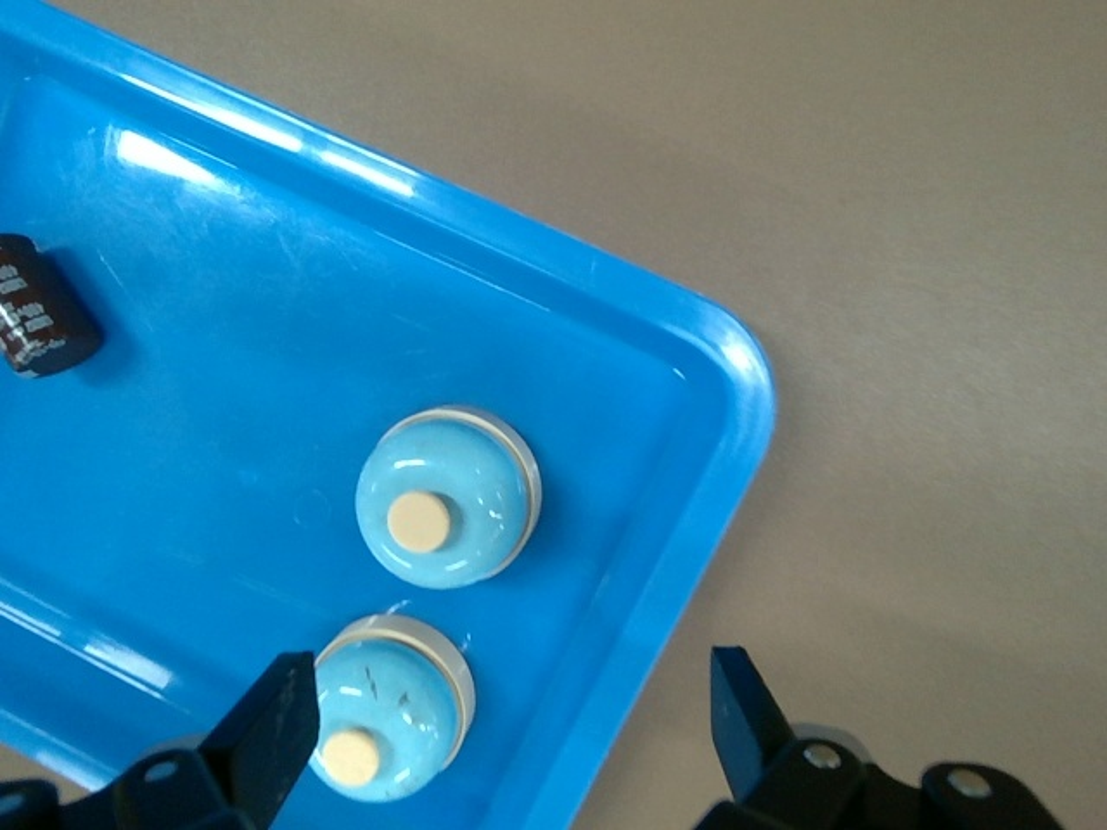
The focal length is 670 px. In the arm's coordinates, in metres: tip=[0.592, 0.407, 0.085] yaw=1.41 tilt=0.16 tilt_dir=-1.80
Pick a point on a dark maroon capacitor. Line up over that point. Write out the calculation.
Dark maroon capacitor: pixel (47, 332)
Going straight down, the gripper lands at: (563, 556)
Gap right in the image ≈ -0.184 m
Gap up in the image ≈ 0.085 m
Image right, in the arm's axes = (cos(yaw), sin(yaw)) = (cos(1.41), sin(1.41)) = (0.160, 0.987)
Image up, in the arm's axes = (-sin(yaw), cos(yaw)) = (-0.987, 0.160)
Move = gap right · image right + gap up · image up = -0.184 · (0.160, 0.987) + 0.085 · (-0.987, 0.160) = (-0.113, -0.168) m
Target = tip + move = (0.592, 0.407) + (-0.113, -0.168) = (0.479, 0.239) m
Length of the move = √((-0.113)² + (-0.168)²) = 0.202 m
Lined up before the move (within 0.02 m)? 0.202 ≥ 0.02, so no
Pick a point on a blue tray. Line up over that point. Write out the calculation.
Blue tray: pixel (294, 289)
Going straight down, the gripper lands at: (563, 556)
Gap right in the image ≈ -0.099 m
Gap up in the image ≈ 0.099 m
Image right, in the arm's axes = (cos(yaw), sin(yaw)) = (cos(1.41), sin(1.41)) = (0.160, 0.987)
Image up, in the arm's axes = (-sin(yaw), cos(yaw)) = (-0.987, 0.160)
Move = gap right · image right + gap up · image up = -0.099 · (0.160, 0.987) + 0.099 · (-0.987, 0.160) = (-0.114, -0.082) m
Target = tip + move = (0.592, 0.407) + (-0.114, -0.082) = (0.478, 0.325) m
Length of the move = √((-0.114)² + (-0.082)²) = 0.140 m
Lined up before the move (within 0.02 m)? 0.140 ≥ 0.02, so no
